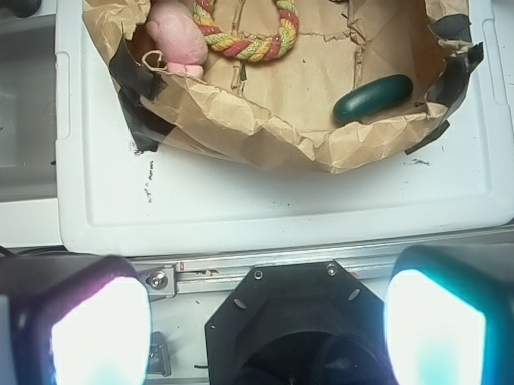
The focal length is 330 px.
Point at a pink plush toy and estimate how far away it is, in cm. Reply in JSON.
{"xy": [171, 26], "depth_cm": 25.8}
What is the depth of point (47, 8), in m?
0.339
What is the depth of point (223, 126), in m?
0.185
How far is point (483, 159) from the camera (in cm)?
30.4
